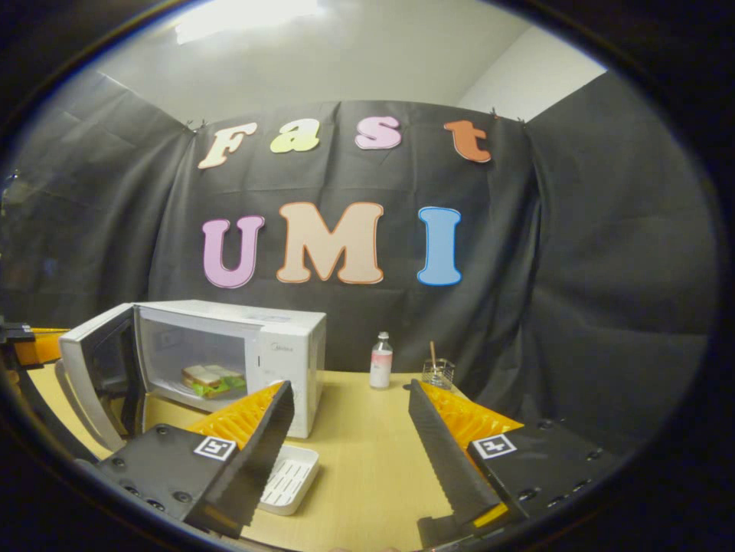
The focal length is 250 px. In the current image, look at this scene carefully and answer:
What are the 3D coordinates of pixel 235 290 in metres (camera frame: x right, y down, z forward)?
(-0.480, 0.057, 0.805)

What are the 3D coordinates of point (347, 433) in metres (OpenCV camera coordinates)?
(-0.036, 0.358, 0.399)

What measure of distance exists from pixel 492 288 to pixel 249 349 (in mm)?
806

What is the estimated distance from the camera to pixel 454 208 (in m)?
0.839

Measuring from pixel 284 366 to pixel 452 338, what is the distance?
0.638m

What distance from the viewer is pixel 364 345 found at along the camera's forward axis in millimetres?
811

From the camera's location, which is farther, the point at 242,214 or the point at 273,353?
the point at 242,214

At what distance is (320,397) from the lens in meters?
0.547

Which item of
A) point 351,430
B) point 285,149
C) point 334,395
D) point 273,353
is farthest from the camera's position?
point 285,149

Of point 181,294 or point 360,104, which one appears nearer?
point 181,294

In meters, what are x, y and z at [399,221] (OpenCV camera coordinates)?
(0.111, -0.212, 0.831)

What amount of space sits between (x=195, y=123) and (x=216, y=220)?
34.35 inches

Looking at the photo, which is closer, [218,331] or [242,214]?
[218,331]

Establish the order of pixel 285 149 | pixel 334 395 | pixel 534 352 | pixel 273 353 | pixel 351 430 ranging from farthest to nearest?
pixel 285 149
pixel 534 352
pixel 334 395
pixel 351 430
pixel 273 353

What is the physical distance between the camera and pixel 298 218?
0.826m

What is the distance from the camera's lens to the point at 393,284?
2.687 feet

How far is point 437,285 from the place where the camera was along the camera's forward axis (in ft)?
2.701

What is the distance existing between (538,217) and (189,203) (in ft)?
4.907

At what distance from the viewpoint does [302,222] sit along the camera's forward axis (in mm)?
825

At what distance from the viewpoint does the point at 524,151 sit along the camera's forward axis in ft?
2.714

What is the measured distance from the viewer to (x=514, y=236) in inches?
32.34

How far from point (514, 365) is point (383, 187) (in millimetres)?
941

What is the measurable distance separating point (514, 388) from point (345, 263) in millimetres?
901
